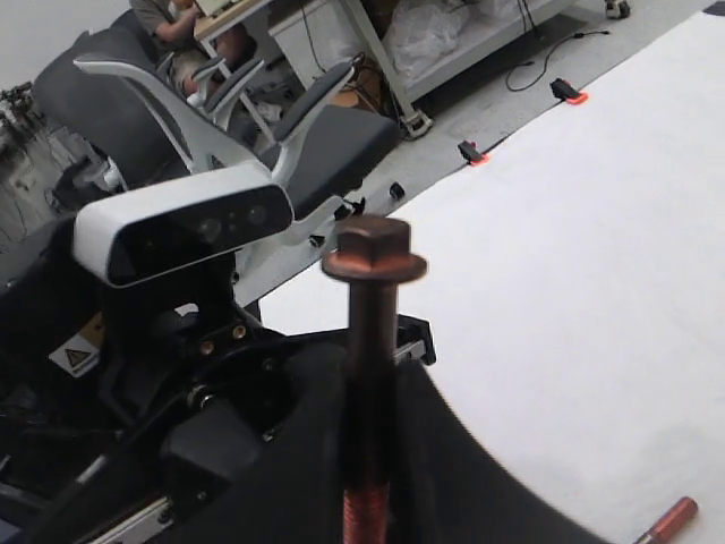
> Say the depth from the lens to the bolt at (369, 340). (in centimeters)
9.8 cm
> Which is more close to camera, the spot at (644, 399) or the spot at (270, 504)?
the spot at (270, 504)
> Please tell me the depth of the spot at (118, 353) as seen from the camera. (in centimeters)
21.0 cm
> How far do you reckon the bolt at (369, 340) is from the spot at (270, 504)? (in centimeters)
3.6 cm
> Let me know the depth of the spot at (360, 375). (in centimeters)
10.0 cm
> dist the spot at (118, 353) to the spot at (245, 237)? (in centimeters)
6.4 cm
